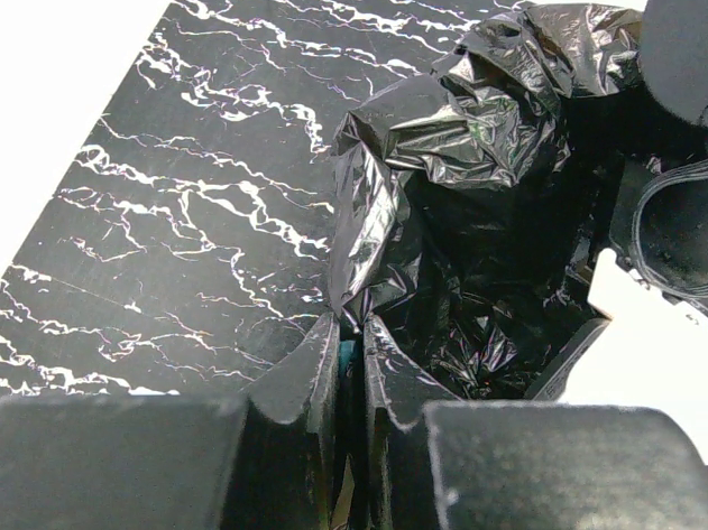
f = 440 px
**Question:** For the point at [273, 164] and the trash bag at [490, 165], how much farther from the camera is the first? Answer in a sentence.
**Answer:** From the viewpoint, the point at [273, 164] is farther than the trash bag at [490, 165] by approximately 30.7cm.

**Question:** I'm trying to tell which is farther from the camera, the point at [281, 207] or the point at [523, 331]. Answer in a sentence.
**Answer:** Depth comparison of the point at [281, 207] and the point at [523, 331]: the farther is the point at [281, 207].

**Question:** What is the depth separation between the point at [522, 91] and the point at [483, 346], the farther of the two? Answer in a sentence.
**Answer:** Relative to the camera, the point at [483, 346] is deeper than the point at [522, 91] by 13.8cm.

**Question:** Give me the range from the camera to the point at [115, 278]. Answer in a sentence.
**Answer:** By my estimate, the point at [115, 278] is 42.0cm from the camera.

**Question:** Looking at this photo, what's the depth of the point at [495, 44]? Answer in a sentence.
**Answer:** The depth at the point at [495, 44] is 15.8cm.

